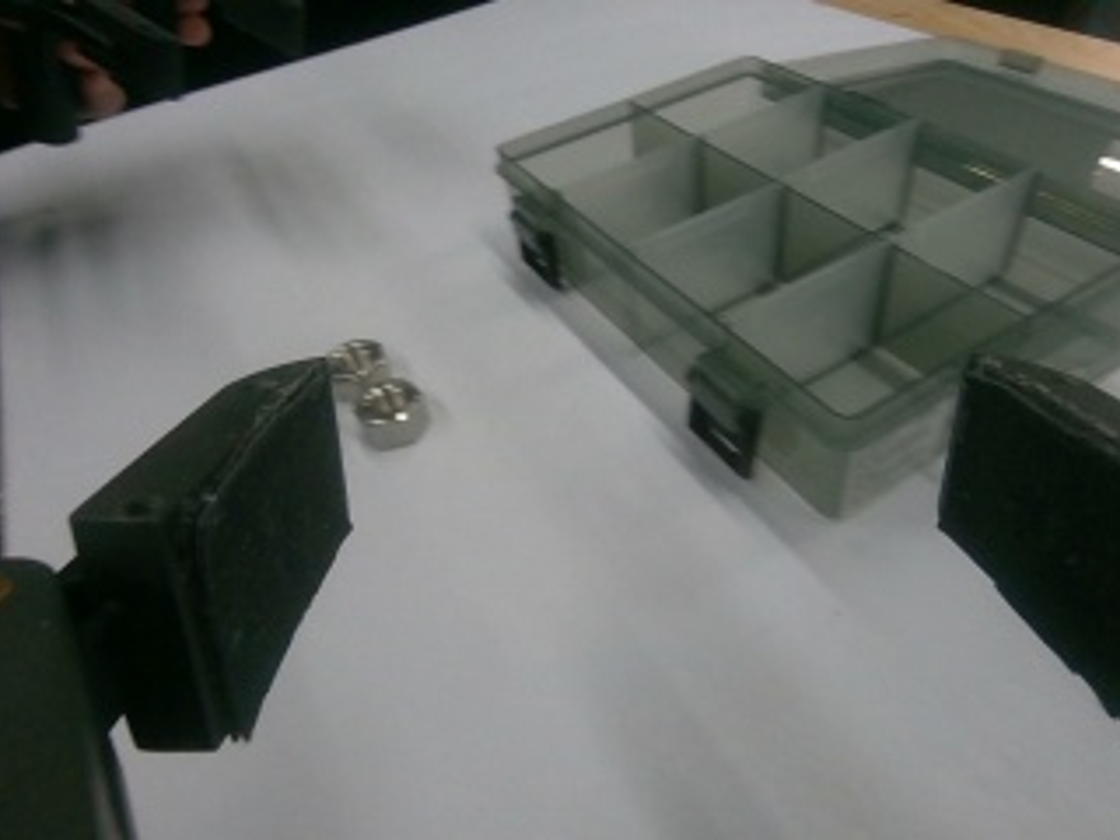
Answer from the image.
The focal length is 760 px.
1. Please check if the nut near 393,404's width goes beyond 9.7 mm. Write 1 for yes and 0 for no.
1
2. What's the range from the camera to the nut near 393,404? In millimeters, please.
249 mm
